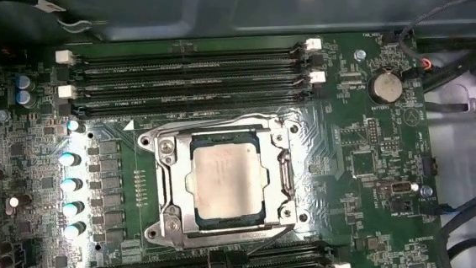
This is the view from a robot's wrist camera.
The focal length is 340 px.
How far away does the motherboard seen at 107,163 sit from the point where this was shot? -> 19.3cm or so.
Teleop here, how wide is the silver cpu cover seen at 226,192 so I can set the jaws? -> It's about 8.1cm across.
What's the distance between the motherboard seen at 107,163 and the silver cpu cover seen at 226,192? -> I'd say 7.2cm.
